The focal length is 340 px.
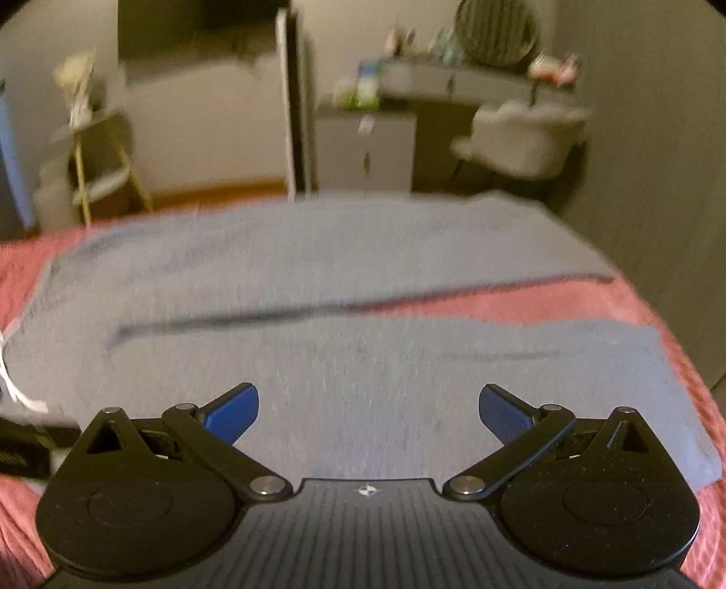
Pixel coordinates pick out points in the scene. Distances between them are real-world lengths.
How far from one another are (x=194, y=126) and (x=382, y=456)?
6.581ft

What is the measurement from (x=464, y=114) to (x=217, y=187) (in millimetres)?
1443

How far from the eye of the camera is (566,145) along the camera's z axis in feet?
3.608

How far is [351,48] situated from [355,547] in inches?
70.70

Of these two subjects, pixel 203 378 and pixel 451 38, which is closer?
pixel 203 378

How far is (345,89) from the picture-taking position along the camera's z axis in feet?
4.541

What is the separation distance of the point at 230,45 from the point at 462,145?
4.311ft

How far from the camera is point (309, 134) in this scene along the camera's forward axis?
1.393 m

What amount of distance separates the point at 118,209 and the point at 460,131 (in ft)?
6.425

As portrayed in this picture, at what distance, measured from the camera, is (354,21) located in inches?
46.19

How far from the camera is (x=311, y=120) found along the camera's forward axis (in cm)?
137.2

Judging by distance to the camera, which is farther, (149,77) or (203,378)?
(149,77)

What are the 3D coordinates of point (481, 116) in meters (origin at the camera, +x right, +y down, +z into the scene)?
(0.428, -0.745, 1.098)

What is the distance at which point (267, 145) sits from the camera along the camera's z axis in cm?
167.1

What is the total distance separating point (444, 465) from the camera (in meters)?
0.217

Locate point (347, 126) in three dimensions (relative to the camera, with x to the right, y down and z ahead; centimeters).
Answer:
(-9.2, -74.7, 123.3)

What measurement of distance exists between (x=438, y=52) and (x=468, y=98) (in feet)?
1.142

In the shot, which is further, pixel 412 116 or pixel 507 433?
pixel 412 116

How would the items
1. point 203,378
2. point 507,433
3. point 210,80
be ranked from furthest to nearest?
1. point 210,80
2. point 203,378
3. point 507,433

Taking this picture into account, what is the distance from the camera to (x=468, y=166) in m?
1.452

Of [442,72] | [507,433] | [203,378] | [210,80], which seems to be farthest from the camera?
[210,80]

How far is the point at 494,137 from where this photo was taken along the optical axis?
1.120 meters

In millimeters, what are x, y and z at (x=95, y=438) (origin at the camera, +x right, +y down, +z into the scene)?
(-71, 34, 60)
